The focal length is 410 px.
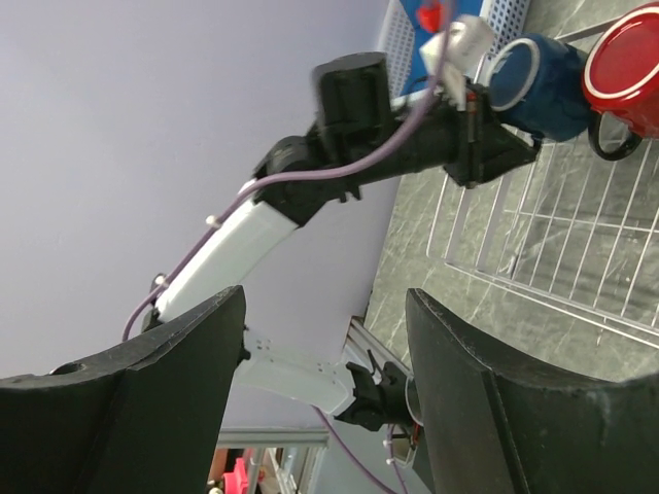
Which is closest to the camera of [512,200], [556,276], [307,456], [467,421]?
[467,421]

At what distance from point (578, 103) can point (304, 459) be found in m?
1.036

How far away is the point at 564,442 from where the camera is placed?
5.0 centimetres

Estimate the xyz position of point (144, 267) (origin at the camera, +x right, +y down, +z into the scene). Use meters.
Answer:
(-0.372, 0.043, 0.778)

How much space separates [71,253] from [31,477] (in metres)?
0.810

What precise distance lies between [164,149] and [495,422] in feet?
2.623

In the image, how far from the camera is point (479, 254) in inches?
23.72

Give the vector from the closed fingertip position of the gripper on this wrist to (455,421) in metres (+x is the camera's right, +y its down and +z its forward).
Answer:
(0.030, 0.019, -0.065)

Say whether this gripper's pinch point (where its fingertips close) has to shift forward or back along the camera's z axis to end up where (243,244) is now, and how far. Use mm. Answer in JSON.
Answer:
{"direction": "forward", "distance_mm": 260}

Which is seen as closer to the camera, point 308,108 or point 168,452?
point 168,452

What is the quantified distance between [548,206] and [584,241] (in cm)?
7.2

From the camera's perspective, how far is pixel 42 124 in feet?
2.231

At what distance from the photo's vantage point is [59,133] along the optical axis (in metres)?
0.691

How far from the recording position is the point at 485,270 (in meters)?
0.598

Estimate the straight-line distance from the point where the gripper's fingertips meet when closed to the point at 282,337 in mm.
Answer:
791

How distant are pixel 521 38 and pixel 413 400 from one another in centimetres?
52.1

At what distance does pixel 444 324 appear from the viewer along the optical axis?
0.103 meters

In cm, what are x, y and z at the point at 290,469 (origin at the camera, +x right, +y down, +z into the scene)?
(-13.2, 64.0, 114.1)

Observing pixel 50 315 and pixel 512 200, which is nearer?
pixel 512 200

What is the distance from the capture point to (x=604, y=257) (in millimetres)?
436

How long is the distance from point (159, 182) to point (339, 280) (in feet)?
1.407

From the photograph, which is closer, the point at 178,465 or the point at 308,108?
the point at 178,465

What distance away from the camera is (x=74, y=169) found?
2.321 ft

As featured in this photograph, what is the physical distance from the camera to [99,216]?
73.4 centimetres

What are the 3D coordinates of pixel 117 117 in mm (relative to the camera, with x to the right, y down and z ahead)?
(-392, -227, 717)

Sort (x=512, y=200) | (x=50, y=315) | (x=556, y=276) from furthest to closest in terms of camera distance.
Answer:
(x=50, y=315), (x=512, y=200), (x=556, y=276)

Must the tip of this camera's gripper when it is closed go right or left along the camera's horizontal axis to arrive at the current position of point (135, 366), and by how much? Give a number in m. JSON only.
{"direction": "left", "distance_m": 0.032}
